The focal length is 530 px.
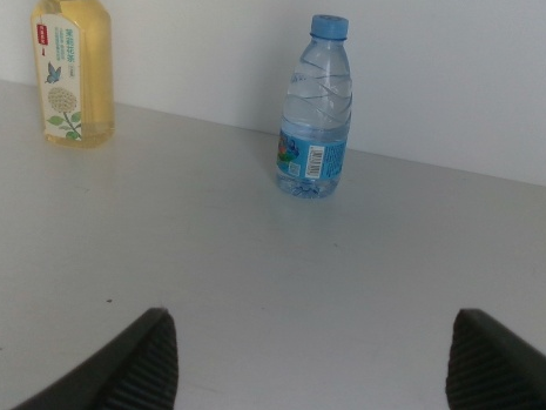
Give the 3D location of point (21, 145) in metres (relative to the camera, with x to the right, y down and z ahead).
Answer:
(-0.260, -0.062, 0.556)

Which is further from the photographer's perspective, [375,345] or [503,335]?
[375,345]

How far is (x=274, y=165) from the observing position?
23.34 inches

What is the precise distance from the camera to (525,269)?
458 mm

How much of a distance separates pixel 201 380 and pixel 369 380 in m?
0.10

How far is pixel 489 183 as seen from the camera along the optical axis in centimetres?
61.8

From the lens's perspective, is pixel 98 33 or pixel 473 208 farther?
pixel 473 208

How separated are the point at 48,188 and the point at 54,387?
0.43 meters

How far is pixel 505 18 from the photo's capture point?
53.8 centimetres

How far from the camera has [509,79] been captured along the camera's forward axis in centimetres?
56.6

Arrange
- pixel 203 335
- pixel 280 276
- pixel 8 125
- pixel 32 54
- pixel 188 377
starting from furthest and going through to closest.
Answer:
pixel 32 54 > pixel 8 125 > pixel 280 276 > pixel 203 335 > pixel 188 377

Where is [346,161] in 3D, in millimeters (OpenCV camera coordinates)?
(87, -51, 625)

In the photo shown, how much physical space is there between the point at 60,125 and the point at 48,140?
3.3cm

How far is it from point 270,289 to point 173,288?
0.07 meters

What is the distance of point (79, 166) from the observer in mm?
531

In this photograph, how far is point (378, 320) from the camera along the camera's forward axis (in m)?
0.38

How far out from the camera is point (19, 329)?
32.7 cm
